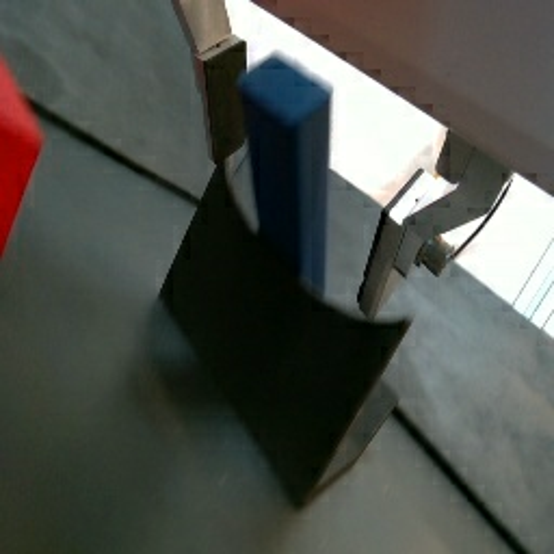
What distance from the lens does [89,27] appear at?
1.130 ft

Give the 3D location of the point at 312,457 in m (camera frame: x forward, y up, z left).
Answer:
(0.142, -0.056, -0.018)

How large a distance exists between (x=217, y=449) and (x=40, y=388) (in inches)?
2.54

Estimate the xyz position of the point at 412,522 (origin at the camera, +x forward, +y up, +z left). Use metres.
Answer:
(0.194, -0.106, -0.082)

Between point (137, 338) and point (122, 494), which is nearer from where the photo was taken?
point (122, 494)

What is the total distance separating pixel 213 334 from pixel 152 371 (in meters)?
0.039

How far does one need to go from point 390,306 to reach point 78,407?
0.360 meters

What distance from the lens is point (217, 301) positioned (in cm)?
17.8

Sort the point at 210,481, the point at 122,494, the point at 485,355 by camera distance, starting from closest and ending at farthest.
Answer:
the point at 122,494 < the point at 210,481 < the point at 485,355

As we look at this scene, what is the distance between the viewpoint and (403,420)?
0.331 metres

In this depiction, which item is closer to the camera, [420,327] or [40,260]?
[40,260]

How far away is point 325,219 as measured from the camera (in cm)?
15.5

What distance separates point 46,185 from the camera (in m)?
0.210

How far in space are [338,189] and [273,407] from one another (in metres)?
0.412

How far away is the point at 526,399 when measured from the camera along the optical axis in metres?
0.342

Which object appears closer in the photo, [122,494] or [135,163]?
[122,494]

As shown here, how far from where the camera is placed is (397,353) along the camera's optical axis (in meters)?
0.367

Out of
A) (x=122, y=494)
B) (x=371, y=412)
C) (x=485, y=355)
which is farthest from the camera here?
(x=485, y=355)

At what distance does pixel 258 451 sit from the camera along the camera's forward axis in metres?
0.153

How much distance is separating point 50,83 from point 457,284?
47.5 cm

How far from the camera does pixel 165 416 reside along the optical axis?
130 mm

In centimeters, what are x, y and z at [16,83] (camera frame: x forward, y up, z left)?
(28.4, 12.4, 21.5)

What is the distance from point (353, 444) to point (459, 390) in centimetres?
20.3
